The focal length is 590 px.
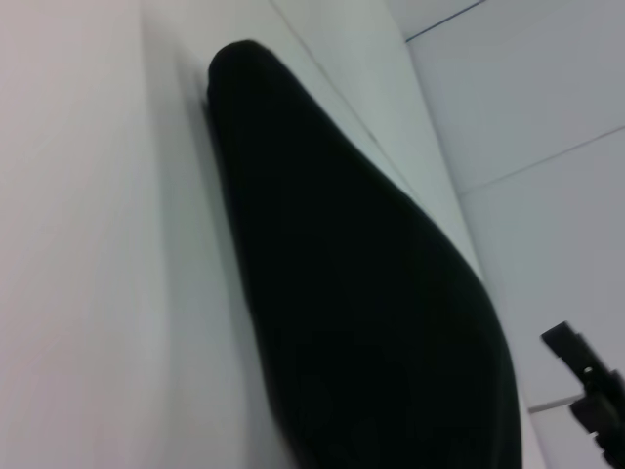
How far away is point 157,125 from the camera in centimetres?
22.4

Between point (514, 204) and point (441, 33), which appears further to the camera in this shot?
point (441, 33)

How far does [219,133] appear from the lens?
25.9 centimetres

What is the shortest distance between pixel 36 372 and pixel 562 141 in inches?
39.90

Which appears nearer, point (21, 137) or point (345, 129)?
point (21, 137)

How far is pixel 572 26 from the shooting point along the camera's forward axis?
1.064m

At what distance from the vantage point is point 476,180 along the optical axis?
41.60 inches

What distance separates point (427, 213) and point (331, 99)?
277 mm

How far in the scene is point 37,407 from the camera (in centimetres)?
13.3

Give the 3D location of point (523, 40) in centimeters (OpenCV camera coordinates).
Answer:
(40.1, -36.4, 110.5)

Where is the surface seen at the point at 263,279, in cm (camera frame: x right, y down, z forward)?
(-1.7, 1.7, 24.2)

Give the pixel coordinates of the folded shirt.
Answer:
[361,313]

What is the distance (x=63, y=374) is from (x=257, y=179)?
126 mm

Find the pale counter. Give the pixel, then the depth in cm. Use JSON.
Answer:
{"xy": [89, 294], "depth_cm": 15.9}

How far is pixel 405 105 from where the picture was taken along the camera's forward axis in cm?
89.9

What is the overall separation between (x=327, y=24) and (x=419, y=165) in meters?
0.282

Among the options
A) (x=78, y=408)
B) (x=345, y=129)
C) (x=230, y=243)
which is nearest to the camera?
(x=78, y=408)

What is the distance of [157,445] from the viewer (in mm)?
162

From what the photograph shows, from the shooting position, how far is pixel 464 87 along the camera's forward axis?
1.135 meters
